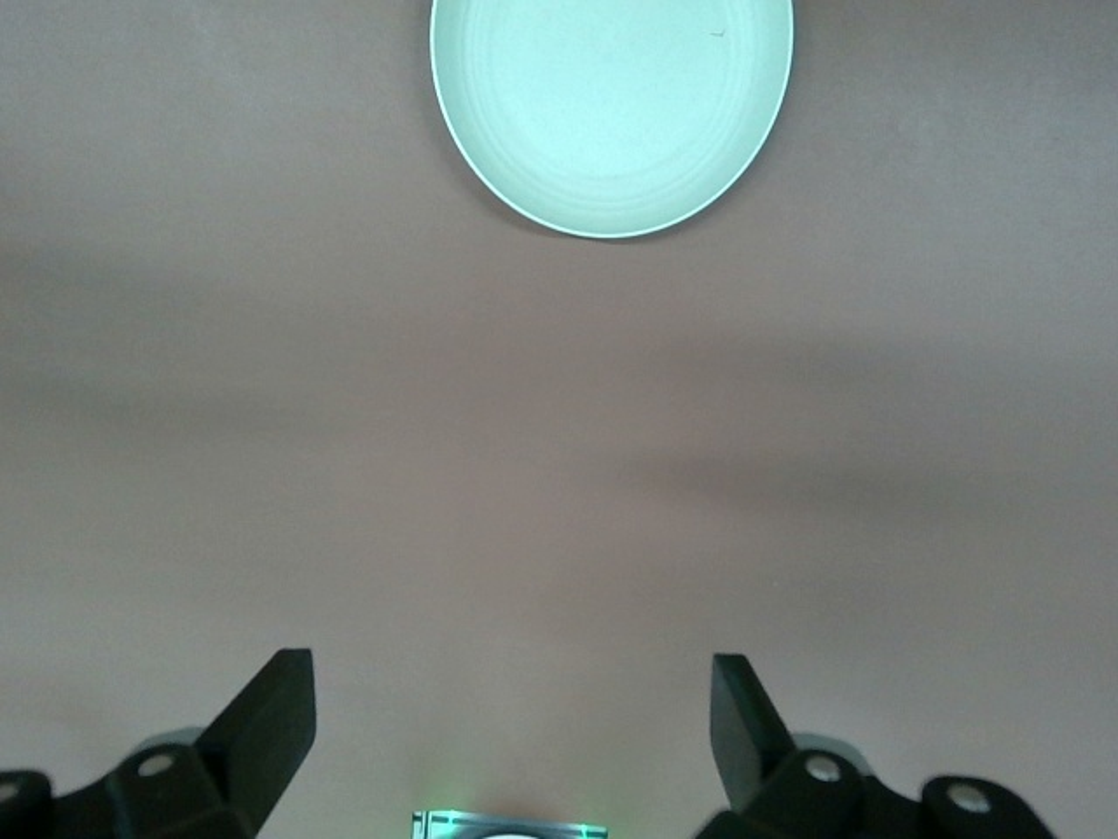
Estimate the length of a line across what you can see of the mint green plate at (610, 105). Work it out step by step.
Actual span ≈ 21.5 cm
Edges: (444, 119), (776, 119)
Span in the image = 776 - 444 = 332 px
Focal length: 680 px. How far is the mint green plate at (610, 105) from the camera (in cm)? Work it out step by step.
Distance = focal length · actual span / span in the image = 680 · 21.5 / 332 = 44.0 cm
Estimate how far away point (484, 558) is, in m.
0.564
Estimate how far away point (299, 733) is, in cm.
14.2
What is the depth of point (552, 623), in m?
0.585
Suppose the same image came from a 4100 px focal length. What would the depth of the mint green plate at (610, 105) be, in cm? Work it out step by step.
Distance = focal length · actual span / span in the image = 4100 · 21.5 / 332 = 265.5 cm
